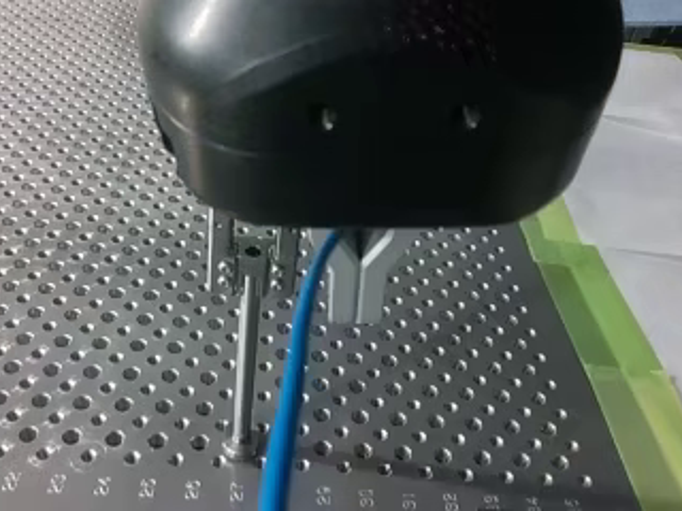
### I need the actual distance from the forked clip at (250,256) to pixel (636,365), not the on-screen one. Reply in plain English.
They're about 27.0 cm apart.

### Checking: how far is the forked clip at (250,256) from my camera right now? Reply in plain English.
It's roughly 23.0 cm from the lens.

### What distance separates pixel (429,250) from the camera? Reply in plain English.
Pixel (429,250) sits about 45.0 cm away.

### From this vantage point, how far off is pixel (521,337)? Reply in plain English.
Estimated at 39.6 cm.

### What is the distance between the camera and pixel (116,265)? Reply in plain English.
Somewhere near 39.5 cm.

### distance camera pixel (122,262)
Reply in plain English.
Its depth is about 39.7 cm.

